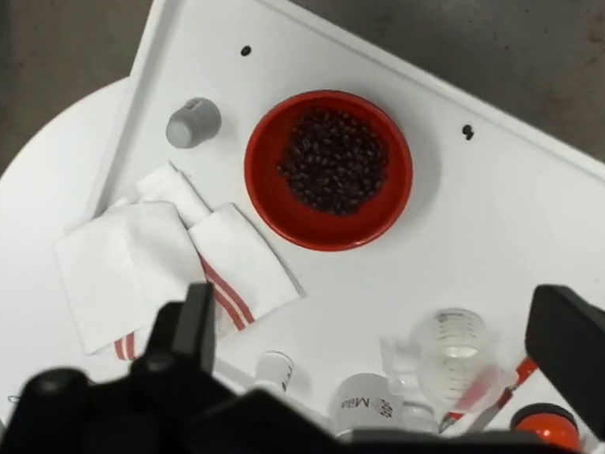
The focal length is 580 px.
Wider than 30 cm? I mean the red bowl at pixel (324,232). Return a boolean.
False
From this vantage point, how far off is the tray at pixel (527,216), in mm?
About 583 mm
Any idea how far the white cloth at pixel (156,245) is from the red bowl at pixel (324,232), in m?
About 0.190 m
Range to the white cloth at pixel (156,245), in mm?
About 648 mm
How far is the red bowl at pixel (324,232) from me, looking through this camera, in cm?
About 60.5 cm
